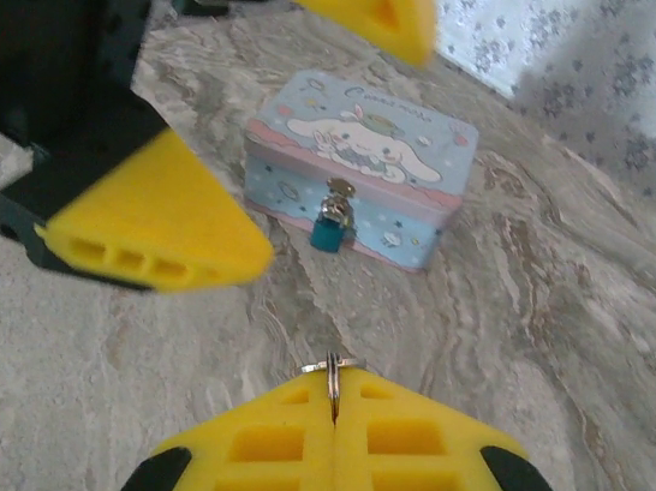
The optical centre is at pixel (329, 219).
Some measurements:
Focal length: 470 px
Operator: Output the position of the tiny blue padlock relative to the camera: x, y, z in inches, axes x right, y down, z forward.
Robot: [0.2, 0.1, 14.7]
